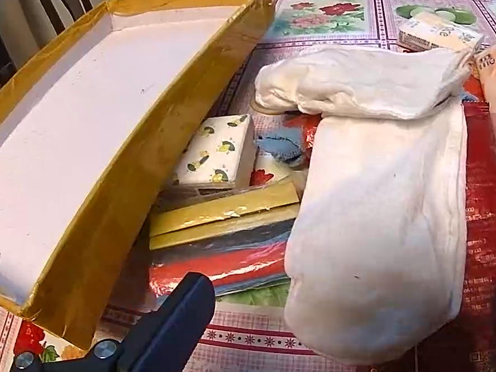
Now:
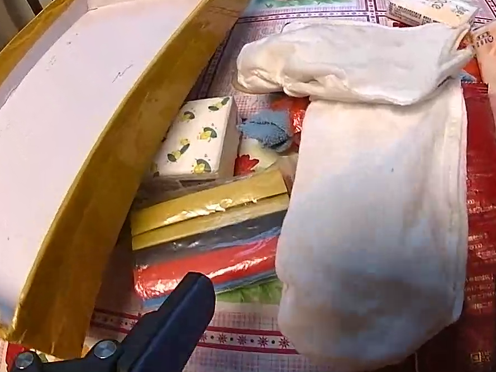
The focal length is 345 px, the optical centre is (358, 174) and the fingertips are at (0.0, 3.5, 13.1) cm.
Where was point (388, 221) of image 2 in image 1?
[389, 222]
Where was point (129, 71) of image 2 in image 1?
[152, 89]
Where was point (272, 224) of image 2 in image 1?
[284, 230]
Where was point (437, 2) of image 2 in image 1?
[445, 30]
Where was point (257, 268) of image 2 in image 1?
[268, 270]
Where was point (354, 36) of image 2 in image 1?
[365, 60]
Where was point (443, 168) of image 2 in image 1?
[443, 176]
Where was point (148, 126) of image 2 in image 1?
[169, 138]
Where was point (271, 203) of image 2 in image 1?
[283, 211]
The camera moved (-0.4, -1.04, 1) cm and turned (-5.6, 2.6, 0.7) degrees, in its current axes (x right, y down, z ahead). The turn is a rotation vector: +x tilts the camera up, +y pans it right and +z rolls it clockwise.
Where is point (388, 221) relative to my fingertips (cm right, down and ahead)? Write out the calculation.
Same point in image 1: (389, 222)
Lens distortion: small
Without the rotation = (389, 222) rotated by (5.6, -2.6, -0.7) degrees = (373, 188)
Disparity in y = 188 - 221 = -33 px
Pixels from centre = 188 - 174 = 14 px
Depth = (focal length · move down - pixels from centre · move ahead) / disparity = (345 · (-1.04) - 14 · 1) / (-33) = (-358.8 - 14) / (-33) = -372.8 / (-33) = 11.3 cm
Right of the camera = (x - centre x) · depth / focal length = (388 - 358) · 11.3 / 345 = 1.0 cm
Down from the camera = (y - centre y) · depth / focal length = (221 - 174) · 11.3 / 345 = 1.5 cm
Offset = (right, down, depth) - fingertips = (1.0, 1.5, 11.3) - (0.0, 3.5, 13.1) = (1.0, -2.0, -1.8) cm
Between the fingers? no
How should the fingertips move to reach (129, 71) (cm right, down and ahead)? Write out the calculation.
Same point in image 1: (152, 89)
Lens distortion: too large to triangulate
Depth by eye ≈ 19.8 cm
Right of the camera ≈ -16.2 cm
Down from the camera ≈ -7.3 cm
Offset = (right, down, depth) - fingertips = (-16.2, -7.3, 19.8) - (0.0, 3.5, 13.1) = (-16.2, -10.8, 6.7) cm
Between the fingers? no
